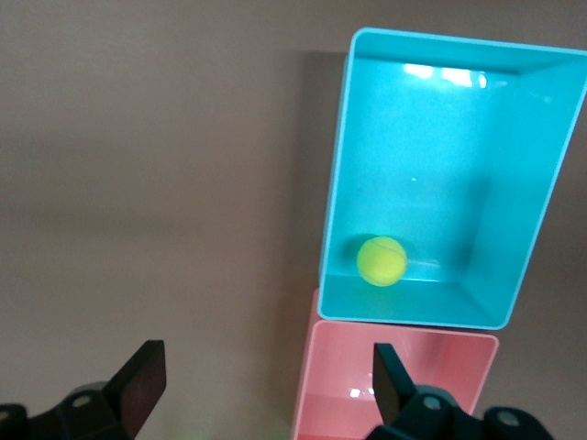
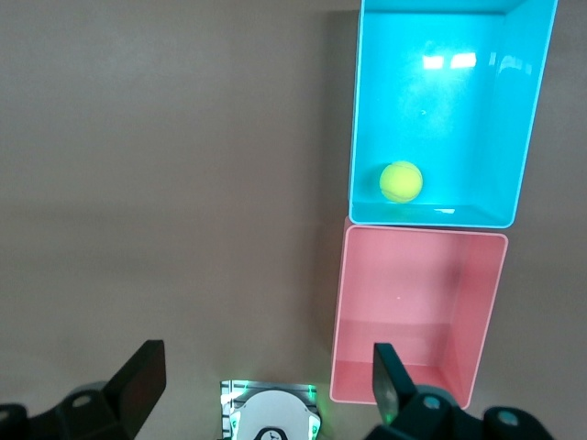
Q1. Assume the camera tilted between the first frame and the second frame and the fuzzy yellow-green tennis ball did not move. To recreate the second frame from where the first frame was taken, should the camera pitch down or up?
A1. down

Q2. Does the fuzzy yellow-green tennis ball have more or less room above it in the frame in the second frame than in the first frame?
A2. less

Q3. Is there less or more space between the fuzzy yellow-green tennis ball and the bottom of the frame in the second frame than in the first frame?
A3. more

